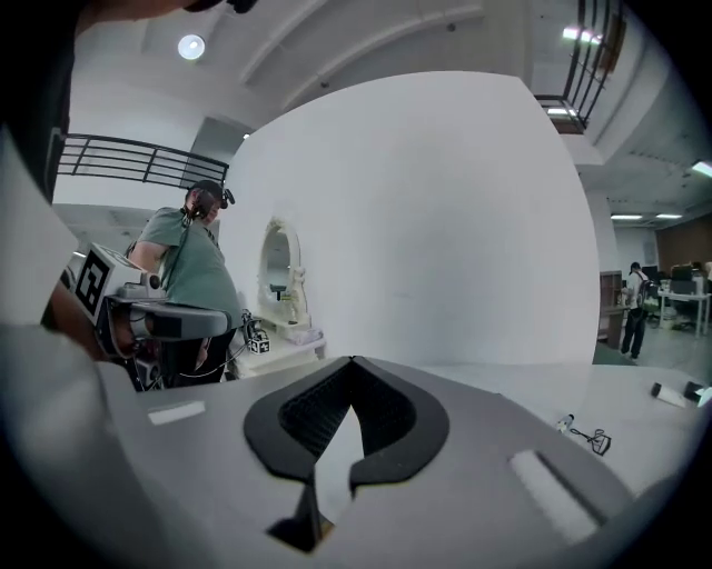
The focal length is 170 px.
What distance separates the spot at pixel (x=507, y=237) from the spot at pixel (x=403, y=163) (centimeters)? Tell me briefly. Close to 53.2 cm.
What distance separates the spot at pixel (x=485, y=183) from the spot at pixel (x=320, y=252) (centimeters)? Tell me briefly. Close to 85.2 cm.
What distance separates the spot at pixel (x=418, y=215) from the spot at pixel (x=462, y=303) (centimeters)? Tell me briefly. Close to 38.5 cm.
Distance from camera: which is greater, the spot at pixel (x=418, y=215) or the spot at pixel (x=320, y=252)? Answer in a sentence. The spot at pixel (x=320, y=252) lies farther out.
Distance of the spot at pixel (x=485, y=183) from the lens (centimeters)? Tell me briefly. Estimated at 47.7 cm.
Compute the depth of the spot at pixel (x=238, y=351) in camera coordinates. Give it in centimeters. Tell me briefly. Estimated at 69.7 cm.
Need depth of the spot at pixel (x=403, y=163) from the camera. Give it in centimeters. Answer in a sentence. It's 65.8 cm away.
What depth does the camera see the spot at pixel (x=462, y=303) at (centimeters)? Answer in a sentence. It's 54.4 cm away.
